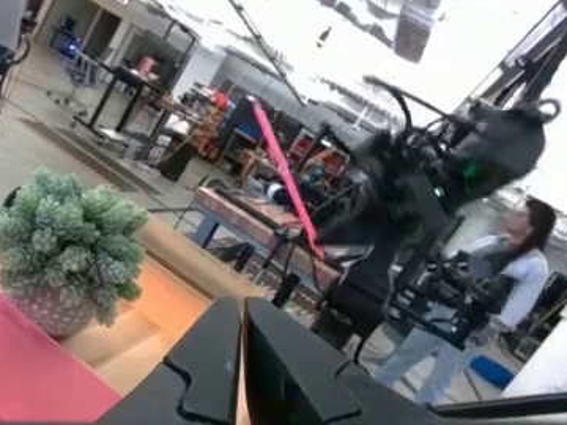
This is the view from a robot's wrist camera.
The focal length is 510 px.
Of the spot at pixel (290, 233) and the spot at pixel (140, 60), the shallower in depth is the spot at pixel (290, 233).
The z-distance from the camera to the spot at pixel (356, 2) is 5.0 meters.
From the viewpoint, the spot at pixel (241, 156) is farther than the spot at pixel (7, 131) by approximately 0.9 meters.
The spot at pixel (468, 57) sits 4.7 meters from the camera.
Measured point to point, the spot at pixel (290, 233) and the spot at pixel (356, 2) are 3.8 meters apart.
